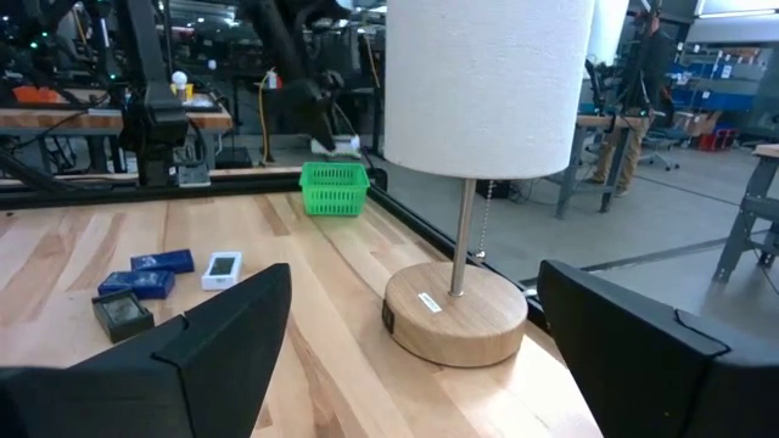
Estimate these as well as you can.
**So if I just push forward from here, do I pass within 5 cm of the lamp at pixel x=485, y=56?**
Nope.

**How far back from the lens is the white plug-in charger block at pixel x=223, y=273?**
The depth is 43.7 cm.

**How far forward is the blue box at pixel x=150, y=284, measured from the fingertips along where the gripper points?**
25.6 cm along the approach axis.

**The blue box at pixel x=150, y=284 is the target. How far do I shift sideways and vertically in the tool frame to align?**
The sideways and vertical offset from the gripper's axis to the blue box at pixel x=150, y=284 is 25.1 cm to the left and 14.8 cm down.

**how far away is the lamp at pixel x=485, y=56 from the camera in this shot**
Roughly 25.2 cm.

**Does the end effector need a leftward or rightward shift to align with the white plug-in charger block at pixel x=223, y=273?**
Left, as far as I can tell.

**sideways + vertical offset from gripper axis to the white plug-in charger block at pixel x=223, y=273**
Shift 19.1 cm to the left and 15.4 cm down.

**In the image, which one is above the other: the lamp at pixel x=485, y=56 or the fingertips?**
The lamp at pixel x=485, y=56 appears above the fingertips in the image.

